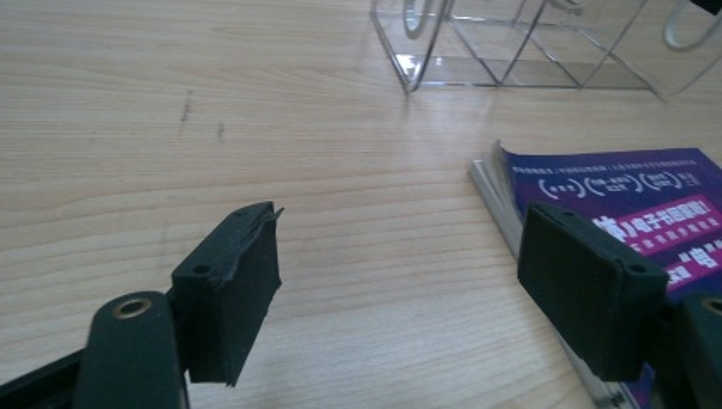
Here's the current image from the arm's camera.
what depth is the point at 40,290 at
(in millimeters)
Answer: 144 millimeters
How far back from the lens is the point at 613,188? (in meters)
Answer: 0.219 meters
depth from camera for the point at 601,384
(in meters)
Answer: 0.146 meters
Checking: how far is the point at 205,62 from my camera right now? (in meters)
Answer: 0.250 meters
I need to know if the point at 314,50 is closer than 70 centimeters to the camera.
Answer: yes
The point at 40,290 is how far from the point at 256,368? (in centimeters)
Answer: 9.1 centimeters
